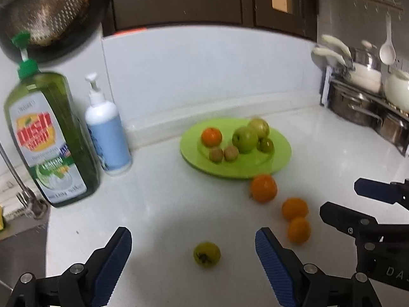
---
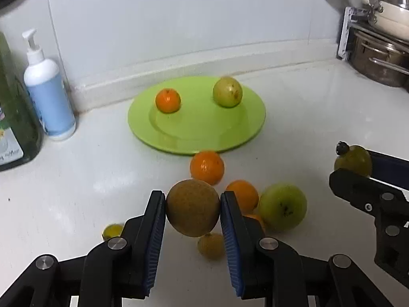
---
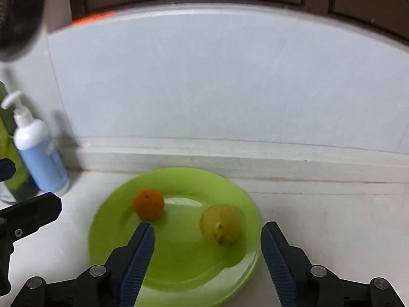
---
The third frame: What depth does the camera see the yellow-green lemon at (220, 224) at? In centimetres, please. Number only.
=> 24.4
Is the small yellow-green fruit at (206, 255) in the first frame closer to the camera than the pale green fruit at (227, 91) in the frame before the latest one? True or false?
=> true
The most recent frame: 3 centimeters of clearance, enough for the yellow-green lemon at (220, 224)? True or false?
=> false
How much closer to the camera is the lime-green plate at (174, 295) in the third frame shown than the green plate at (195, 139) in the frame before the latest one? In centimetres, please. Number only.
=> 13.4
